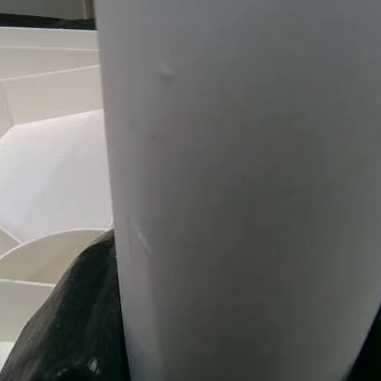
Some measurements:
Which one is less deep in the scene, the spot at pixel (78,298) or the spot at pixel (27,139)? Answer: spot at pixel (78,298)
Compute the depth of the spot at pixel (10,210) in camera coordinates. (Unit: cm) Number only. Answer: 21.3
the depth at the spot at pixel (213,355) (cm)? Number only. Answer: 5.6
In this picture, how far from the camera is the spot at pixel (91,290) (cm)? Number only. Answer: 6.3
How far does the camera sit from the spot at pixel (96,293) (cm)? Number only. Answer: 6.2
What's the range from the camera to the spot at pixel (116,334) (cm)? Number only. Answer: 6.0
